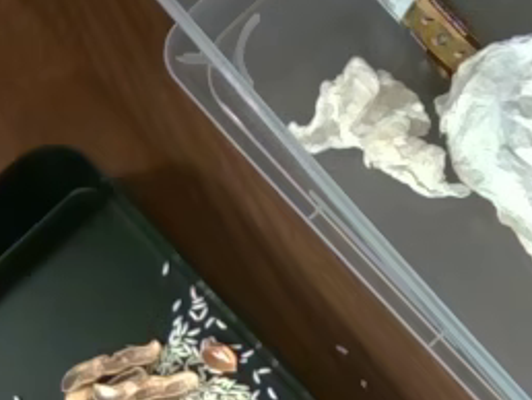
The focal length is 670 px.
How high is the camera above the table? approximately 0.330 metres
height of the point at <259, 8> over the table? approximately 0.000 metres
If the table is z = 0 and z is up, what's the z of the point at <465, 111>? approximately 0.043 metres
